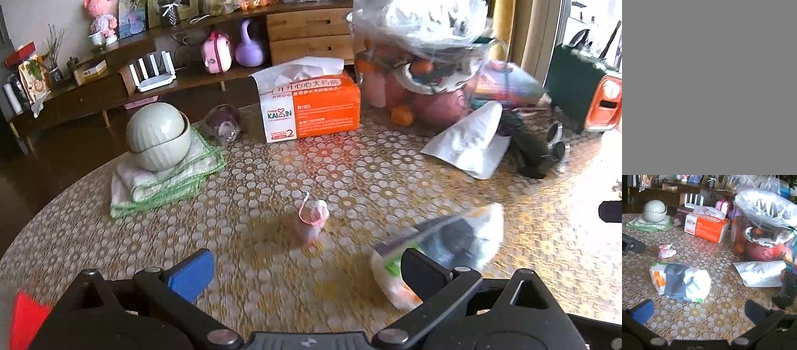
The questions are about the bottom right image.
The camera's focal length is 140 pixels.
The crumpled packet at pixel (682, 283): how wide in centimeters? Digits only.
6.7

